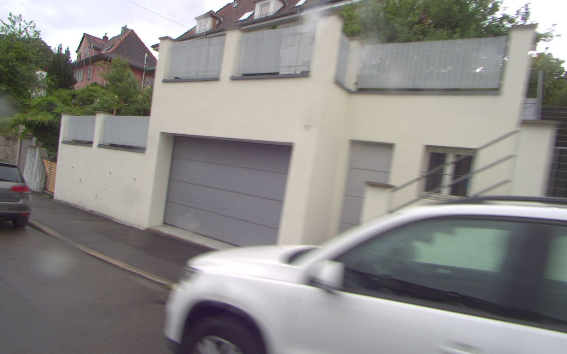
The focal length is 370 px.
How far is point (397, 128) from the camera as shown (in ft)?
23.3

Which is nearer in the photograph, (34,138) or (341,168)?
(341,168)

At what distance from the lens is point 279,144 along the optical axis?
7.65 m

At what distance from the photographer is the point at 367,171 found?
296 inches

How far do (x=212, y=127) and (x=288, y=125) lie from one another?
201cm

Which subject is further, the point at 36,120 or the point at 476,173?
the point at 36,120

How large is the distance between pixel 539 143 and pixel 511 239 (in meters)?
3.88

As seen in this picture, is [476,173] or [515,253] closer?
[515,253]

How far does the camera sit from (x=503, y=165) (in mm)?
6196

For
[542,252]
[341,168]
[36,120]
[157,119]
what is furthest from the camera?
[36,120]

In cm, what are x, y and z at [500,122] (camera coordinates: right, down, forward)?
(360, -87, 628)

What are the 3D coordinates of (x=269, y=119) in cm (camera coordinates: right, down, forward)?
(-28, -108, 730)

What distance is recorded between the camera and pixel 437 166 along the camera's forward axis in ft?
22.7

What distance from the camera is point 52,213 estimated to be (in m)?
9.64

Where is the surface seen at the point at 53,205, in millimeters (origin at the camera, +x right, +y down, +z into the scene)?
(-7230, 869, 11318)

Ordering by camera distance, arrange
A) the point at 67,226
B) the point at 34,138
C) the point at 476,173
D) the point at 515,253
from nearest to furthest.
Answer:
the point at 515,253, the point at 476,173, the point at 67,226, the point at 34,138

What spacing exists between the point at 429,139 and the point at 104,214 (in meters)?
8.81

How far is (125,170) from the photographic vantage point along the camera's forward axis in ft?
32.6

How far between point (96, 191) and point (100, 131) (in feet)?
5.74

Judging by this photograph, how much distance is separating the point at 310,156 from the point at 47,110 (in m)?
16.4

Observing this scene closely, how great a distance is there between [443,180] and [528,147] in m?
1.91

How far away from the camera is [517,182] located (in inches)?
197

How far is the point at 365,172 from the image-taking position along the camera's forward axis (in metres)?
7.54
